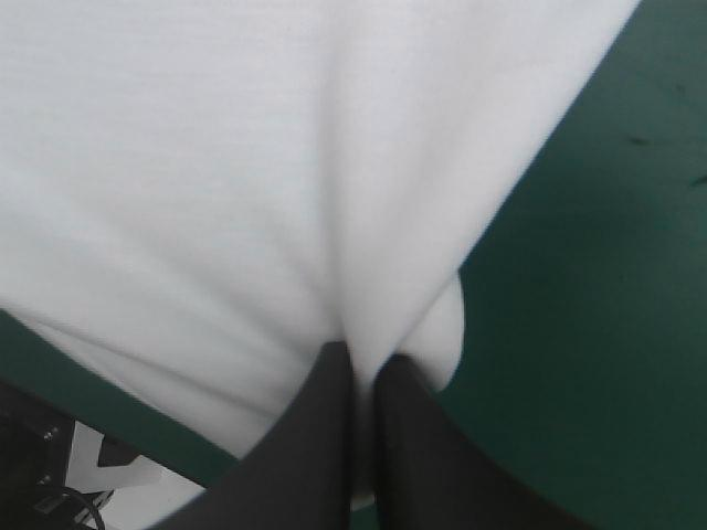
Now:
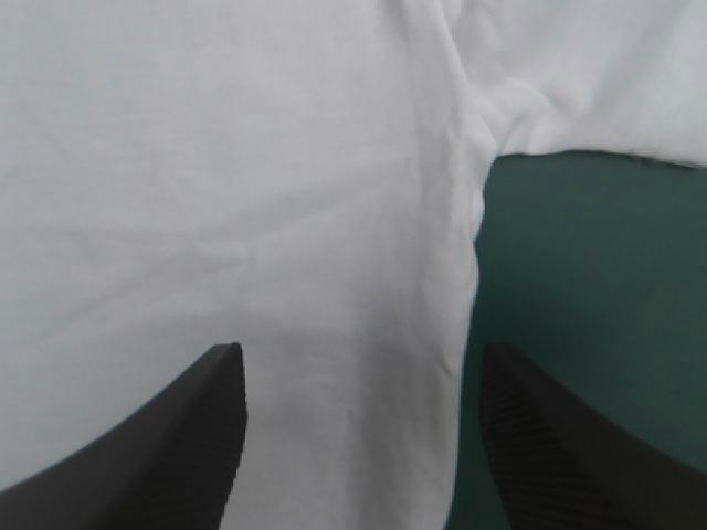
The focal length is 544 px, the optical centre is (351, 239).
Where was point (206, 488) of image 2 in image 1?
on the gripper
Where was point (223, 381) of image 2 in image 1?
on the gripper
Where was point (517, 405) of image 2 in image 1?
on the gripper
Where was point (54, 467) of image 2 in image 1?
on the gripper
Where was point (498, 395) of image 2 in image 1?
on the gripper
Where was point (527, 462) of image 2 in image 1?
on the gripper
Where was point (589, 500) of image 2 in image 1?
on the gripper
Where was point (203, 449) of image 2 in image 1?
on the gripper
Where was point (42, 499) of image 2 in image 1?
on the gripper
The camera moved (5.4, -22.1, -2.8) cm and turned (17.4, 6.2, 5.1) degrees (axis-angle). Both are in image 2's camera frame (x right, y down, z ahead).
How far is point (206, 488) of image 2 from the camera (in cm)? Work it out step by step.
Match in image 1: it moves with the camera, so can't triangulate
Estimated depth: about 9.7 cm
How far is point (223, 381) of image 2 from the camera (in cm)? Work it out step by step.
Match in image 1: it moves with the camera, so can't triangulate
Estimated depth: about 10.5 cm
